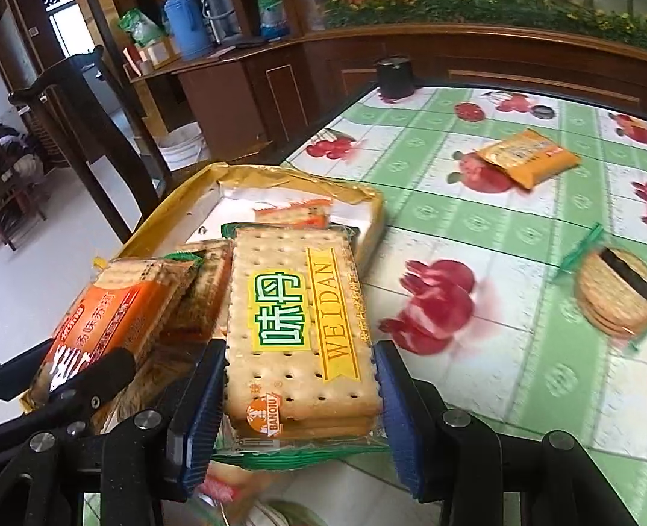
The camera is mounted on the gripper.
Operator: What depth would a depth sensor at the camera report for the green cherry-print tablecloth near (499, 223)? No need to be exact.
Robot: Its depth is about 30 cm.
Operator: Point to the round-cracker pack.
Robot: (617, 290)
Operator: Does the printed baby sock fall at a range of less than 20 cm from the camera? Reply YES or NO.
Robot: I can't answer that: there isn't a printed baby sock in the photo.
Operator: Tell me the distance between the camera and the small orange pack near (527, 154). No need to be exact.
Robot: Around 33 cm.
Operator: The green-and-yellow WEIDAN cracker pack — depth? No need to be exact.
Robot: That's 12 cm.
